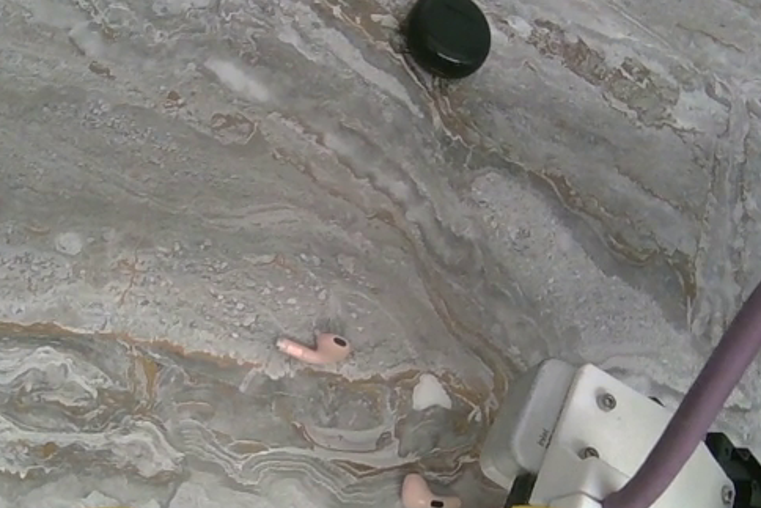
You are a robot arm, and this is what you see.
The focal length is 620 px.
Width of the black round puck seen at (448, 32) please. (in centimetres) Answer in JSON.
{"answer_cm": 4.9}
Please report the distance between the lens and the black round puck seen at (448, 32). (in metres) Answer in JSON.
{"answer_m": 0.327}
